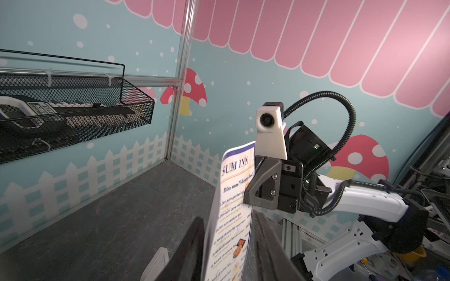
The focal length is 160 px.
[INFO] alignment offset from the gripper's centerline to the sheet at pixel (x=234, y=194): right by 0.7 centimetres, down by 3.3 centimetres
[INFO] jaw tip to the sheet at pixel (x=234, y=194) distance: 6.4 centimetres
